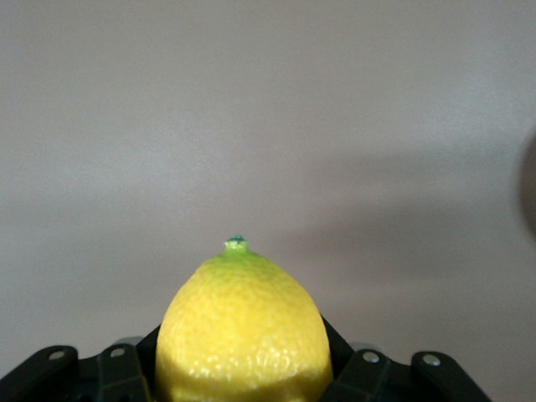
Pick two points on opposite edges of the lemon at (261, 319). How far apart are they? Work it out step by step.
Real size ≈ 5.5 cm
Opposite edges: (163, 319), (321, 319)
Size in pixels = 321 - 163 = 158 px
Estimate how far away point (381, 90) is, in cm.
33.8
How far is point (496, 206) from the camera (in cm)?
34.6
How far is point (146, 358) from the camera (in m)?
0.120
